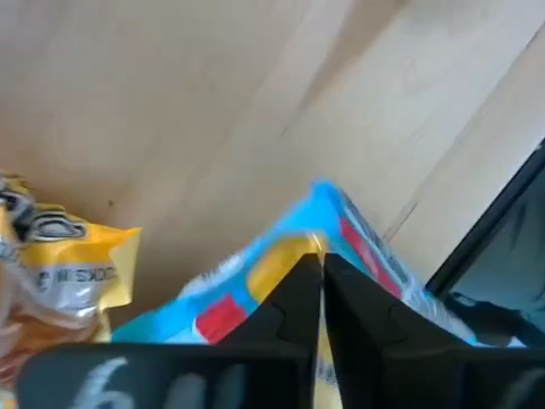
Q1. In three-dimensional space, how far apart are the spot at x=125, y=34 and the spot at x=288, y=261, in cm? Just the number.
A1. 8.0

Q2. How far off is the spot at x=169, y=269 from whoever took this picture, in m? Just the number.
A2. 0.141

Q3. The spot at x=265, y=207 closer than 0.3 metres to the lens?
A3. yes

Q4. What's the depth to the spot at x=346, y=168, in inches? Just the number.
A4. 5.8

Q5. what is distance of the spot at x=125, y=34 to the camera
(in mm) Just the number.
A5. 103

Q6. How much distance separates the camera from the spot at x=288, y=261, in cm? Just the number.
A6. 11.6

